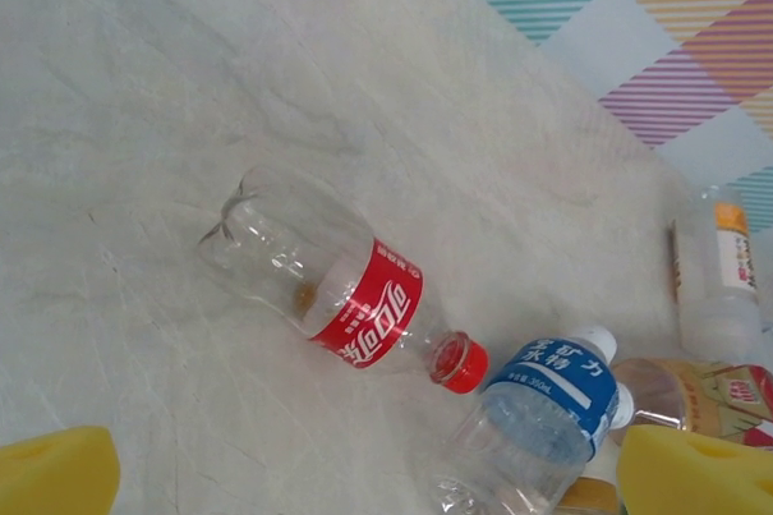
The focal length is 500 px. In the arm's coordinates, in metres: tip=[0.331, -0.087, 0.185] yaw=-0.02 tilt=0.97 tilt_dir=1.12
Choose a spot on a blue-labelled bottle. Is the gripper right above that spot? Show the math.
Blue-labelled bottle: pixel (539, 435)
Spot straight below the gripper: (175, 466)
Error right in the image ~ 0.168 m
Error up in the image ~ 0.014 m
Image right, in the arm's axes = (cos(yaw), sin(yaw)) = (cos(-0.02), sin(-0.02)) = (1.000, -0.020)
Image up, in the arm's axes = (-sin(yaw), cos(yaw)) = (0.020, 1.000)
Move = error right * image right + error up * image up = 0.168 * (1.000, -0.020) + 0.014 * (0.020, 1.000) = (0.168, 0.011) m
Goal = tip + move = (0.331, -0.087) + (0.168, 0.011) = (0.499, -0.076) m
Distance to move = sqrt(0.168**2 + 0.011**2) = 0.168 m
Lined up (within 0.02 m)? 0.168 >= 0.02, so no
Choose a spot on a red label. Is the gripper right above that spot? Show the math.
Red label: pixel (373, 306)
Spot straight below the gripper: (175, 466)
Error right in the image ~ 0.064 m
Error up in the image ~ 0.066 m
Image right, in the arm's axes = (cos(yaw), sin(yaw)) = (cos(-0.02), sin(-0.02)) = (1.000, -0.020)
Image up, in the arm's axes = (-sin(yaw), cos(yaw)) = (0.020, 1.000)
Move = error right * image right + error up * image up = 0.064 * (1.000, -0.020) + 0.066 * (0.020, 1.000) = (0.065, 0.065) m
Goal = tip + move = (0.331, -0.087) + (0.065, 0.065) = (0.396, -0.022) m
Distance to move = sqrt(0.065**2 + 0.065**2) = 0.092 m
Lined up (within 0.02 m)? 0.092 >= 0.02, so no
